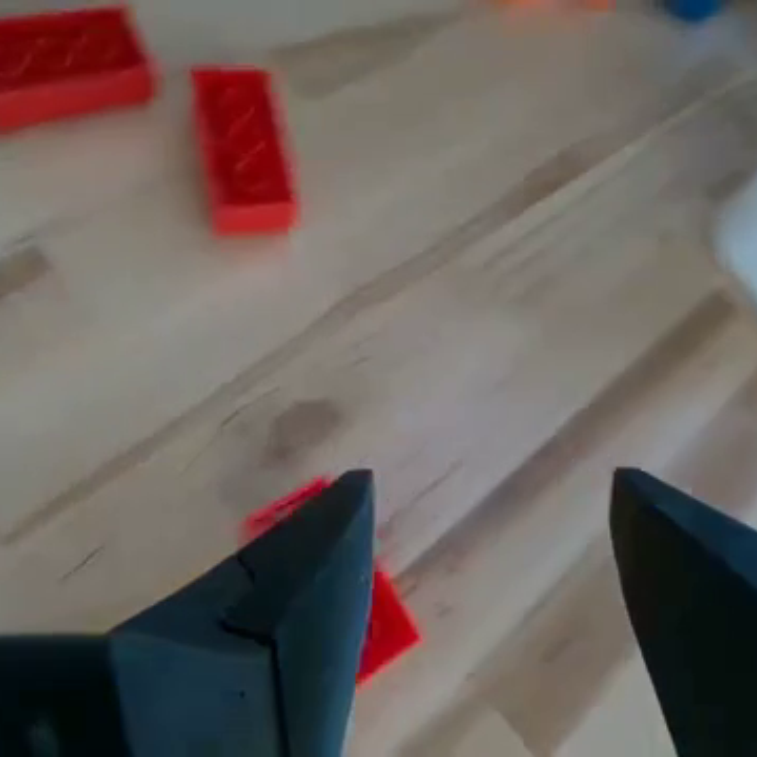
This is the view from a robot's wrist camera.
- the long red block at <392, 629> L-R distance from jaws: Left 1.0 inches.
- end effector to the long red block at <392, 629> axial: 3.5 inches.
